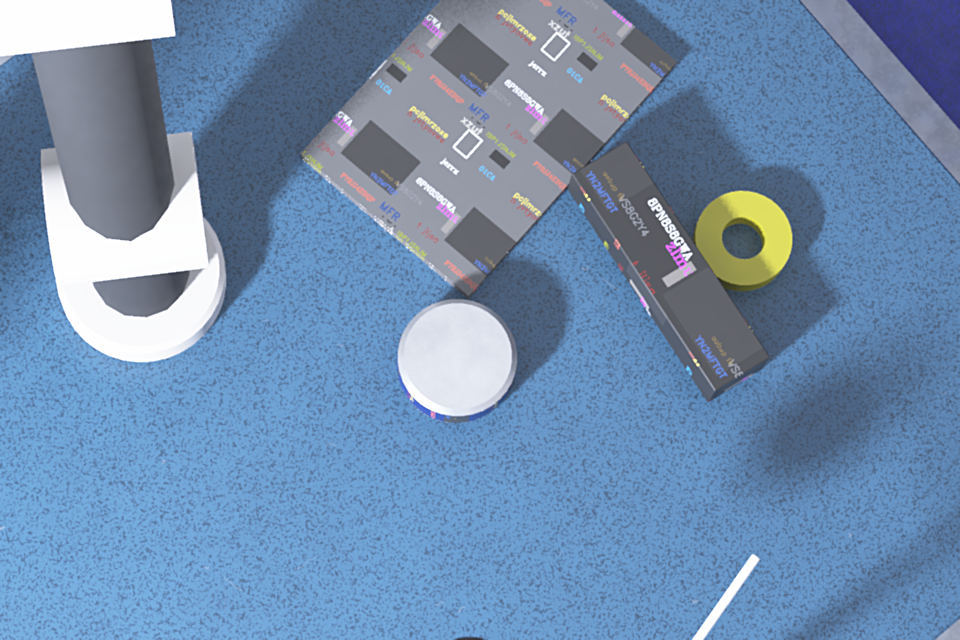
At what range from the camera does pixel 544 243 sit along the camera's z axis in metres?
2.217

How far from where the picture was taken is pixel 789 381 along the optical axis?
7.224ft

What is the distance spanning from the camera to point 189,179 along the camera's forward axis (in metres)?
1.962

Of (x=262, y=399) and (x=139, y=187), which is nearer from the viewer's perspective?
(x=139, y=187)

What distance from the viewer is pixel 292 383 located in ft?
7.164

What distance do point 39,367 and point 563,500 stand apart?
15.24 inches

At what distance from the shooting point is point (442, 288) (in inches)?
86.82

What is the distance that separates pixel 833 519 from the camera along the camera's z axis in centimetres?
218.0

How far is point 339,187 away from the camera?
2.218 metres

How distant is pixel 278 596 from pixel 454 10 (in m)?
0.452

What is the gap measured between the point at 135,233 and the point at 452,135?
13.55 inches

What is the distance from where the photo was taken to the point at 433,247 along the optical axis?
220.2cm

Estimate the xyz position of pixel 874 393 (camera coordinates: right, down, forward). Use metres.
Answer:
(0.286, 0.053, 2.203)

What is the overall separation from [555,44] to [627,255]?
0.584 feet

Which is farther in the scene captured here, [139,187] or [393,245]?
[393,245]

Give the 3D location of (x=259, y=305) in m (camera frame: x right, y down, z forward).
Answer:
(-0.159, -0.010, 2.196)
